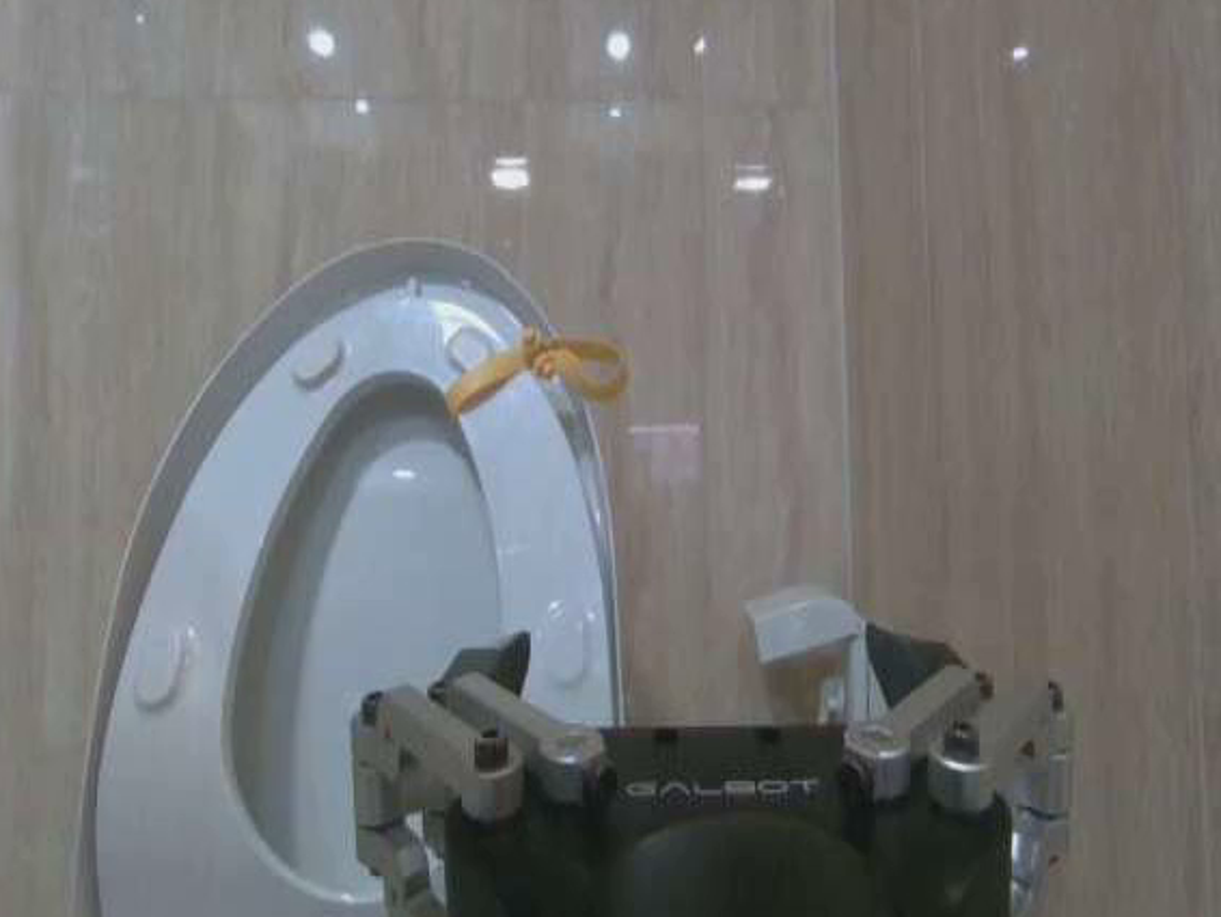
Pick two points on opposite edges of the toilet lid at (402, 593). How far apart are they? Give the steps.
Actual size: about 38.8 cm
Edges: (119, 593), (611, 593)
Size in pixels = 611 - 119 = 492 px
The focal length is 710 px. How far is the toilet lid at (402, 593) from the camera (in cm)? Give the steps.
Depth = focal length * actual size / size in pixels = 710 * 38.8 / 492 = 56.0 cm
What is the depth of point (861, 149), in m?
0.89
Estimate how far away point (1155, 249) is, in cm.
39.6
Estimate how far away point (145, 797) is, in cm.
50.1
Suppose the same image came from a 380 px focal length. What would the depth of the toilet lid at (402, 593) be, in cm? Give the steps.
Depth = focal length * actual size / size in pixels = 380 * 38.8 / 492 = 30.0 cm
